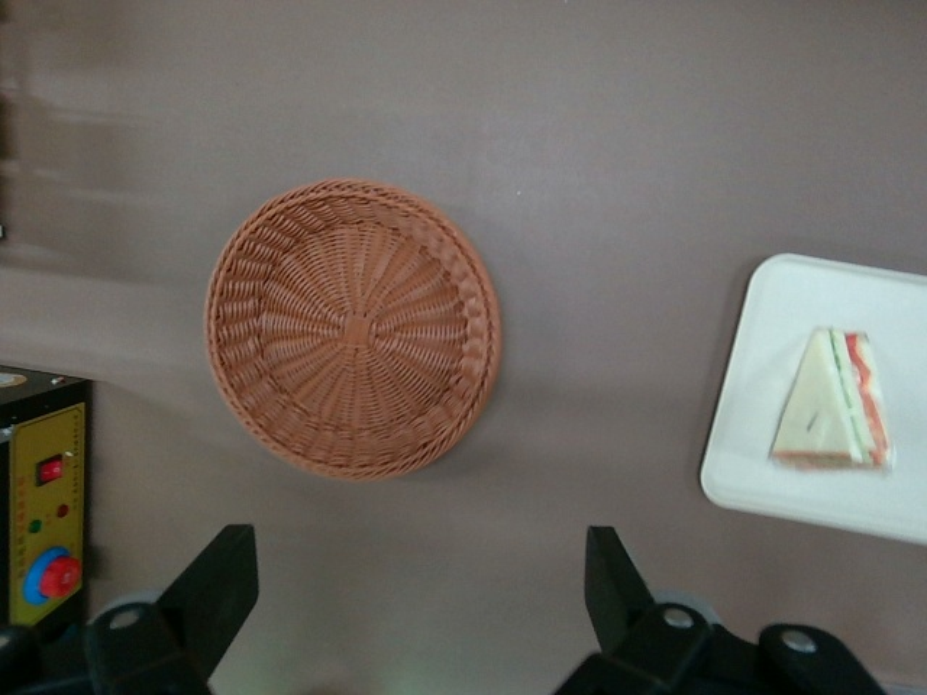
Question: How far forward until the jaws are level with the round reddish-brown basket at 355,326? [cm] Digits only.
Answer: 42.6

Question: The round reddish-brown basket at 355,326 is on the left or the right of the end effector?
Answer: left

